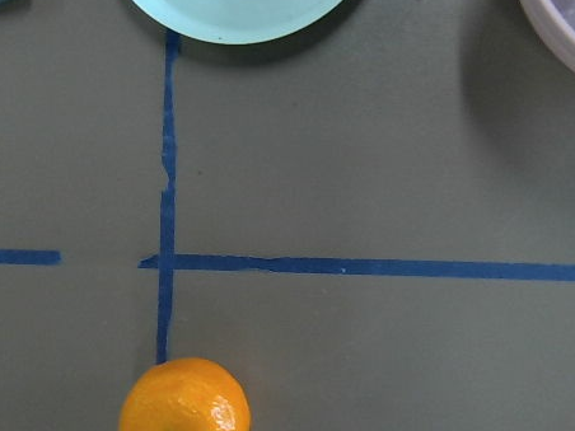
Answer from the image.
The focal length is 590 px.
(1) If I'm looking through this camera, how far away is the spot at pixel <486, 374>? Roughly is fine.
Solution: approx. 35 centimetres
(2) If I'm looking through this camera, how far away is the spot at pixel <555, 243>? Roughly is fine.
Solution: approx. 35 centimetres
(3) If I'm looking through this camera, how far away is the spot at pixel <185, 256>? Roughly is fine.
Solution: approx. 38 centimetres
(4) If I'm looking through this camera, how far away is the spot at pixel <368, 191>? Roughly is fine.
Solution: approx. 37 centimetres
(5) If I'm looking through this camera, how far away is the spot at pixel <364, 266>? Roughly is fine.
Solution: approx. 36 centimetres
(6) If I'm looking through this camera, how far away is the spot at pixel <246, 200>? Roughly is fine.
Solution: approx. 37 centimetres
